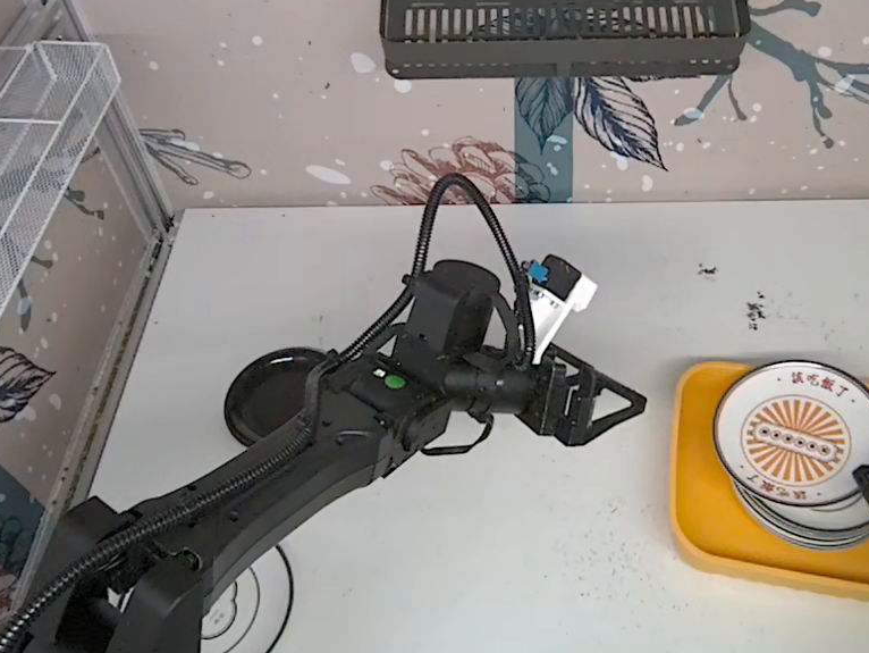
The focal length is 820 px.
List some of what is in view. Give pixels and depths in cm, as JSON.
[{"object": "small black plate", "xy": [253, 387], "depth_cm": 102.0}]
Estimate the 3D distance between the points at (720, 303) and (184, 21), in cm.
78.8
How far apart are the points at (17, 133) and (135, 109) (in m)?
0.261
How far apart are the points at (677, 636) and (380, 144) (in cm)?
74.3
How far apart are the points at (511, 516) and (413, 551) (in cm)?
11.4
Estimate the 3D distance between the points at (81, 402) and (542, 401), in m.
0.701
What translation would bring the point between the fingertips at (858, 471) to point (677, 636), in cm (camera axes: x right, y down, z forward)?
-18.3, 17.1, 0.7
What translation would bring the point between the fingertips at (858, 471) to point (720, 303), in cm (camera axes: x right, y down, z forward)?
-6.6, -16.4, 28.8
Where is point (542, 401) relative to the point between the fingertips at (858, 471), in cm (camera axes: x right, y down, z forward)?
-32.8, -9.3, -14.6
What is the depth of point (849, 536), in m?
0.858
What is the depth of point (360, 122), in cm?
114.6
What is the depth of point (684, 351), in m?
1.071
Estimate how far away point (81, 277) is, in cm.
116.2
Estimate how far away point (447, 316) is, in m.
0.630
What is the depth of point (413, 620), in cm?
84.8
